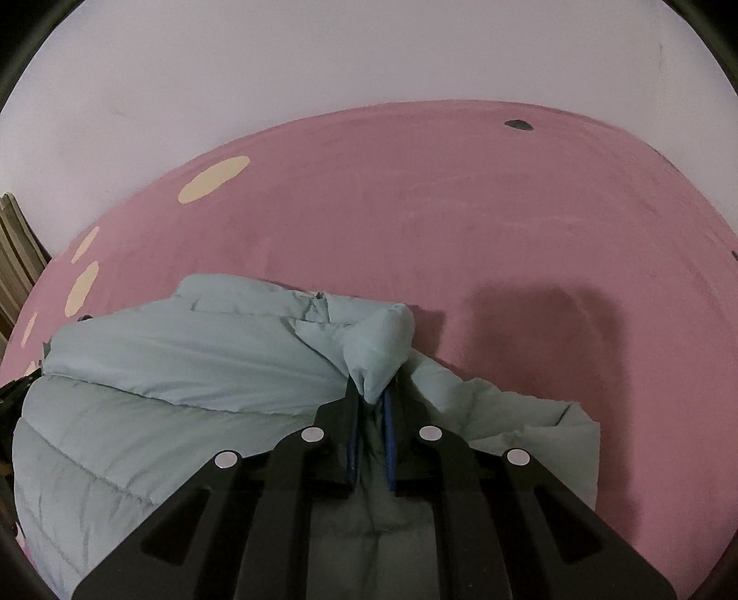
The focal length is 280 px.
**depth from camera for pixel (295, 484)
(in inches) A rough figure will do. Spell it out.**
Two inches.

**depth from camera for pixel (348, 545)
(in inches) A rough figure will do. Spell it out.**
Three inches.

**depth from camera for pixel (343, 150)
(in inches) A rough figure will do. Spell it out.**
Ten inches.

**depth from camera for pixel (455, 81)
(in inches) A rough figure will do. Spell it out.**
Twelve inches.

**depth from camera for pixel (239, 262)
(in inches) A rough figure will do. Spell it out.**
Seven inches.

